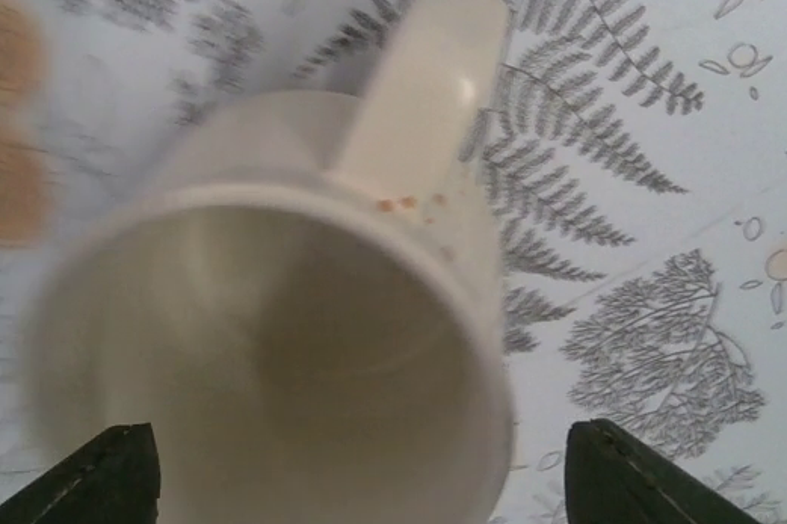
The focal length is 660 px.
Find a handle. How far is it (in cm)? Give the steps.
Pixel: (431, 86)
Edges: (378, 67), (474, 118)
Span in pixels = sqrt((474 - 378)^2 + (118 - 67)^2) = 109 px
Actual span: about 1.7 cm
Depth = focal length * actual span / span in pixels = 660 * 1.7 / 109 = 10.3 cm
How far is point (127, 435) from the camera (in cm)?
8.7
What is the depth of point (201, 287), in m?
0.188
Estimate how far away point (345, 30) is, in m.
0.164
